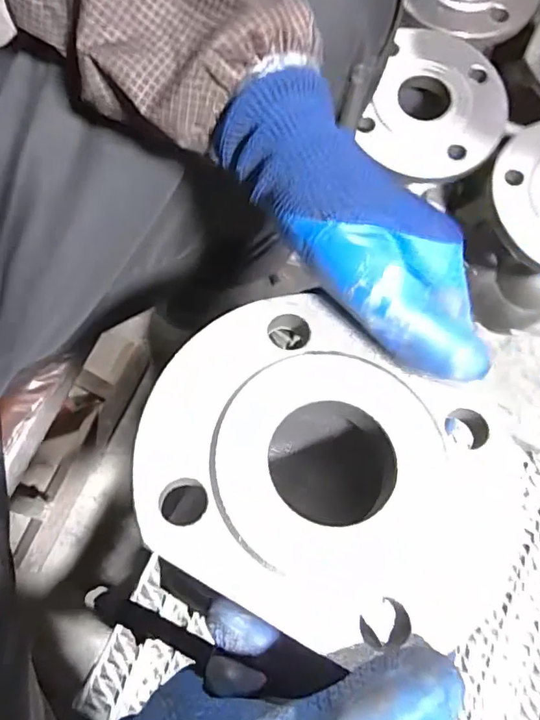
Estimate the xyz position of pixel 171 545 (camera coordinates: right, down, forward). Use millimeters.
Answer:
(-38, 71, 193)

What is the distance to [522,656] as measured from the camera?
466mm

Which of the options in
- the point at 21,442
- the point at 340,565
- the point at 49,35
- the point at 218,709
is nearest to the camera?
the point at 218,709

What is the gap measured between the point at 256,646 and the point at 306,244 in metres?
0.16

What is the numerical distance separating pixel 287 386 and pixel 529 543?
39.6 cm

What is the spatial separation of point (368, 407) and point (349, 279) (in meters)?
0.06

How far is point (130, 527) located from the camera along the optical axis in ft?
2.16

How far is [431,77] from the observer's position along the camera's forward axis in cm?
51.7

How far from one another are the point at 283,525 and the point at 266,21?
0.20 metres

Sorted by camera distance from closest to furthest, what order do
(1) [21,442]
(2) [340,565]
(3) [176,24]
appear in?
(2) [340,565], (3) [176,24], (1) [21,442]

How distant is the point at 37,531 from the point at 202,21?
590mm

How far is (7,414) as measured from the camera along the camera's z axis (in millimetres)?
444

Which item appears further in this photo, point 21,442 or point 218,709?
point 21,442

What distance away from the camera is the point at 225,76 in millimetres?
222

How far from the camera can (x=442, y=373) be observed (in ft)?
0.70

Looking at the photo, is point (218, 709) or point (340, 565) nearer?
point (218, 709)

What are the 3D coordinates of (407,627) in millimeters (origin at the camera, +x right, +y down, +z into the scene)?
(51, 100, 191)

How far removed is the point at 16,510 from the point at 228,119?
0.55 meters

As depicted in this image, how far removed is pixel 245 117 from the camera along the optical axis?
22.7 cm

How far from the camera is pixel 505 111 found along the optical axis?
0.51 metres

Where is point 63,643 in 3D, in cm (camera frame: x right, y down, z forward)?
(-25.4, 34.9, 61.2)

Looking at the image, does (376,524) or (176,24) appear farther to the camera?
(176,24)

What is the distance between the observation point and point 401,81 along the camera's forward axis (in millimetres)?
523
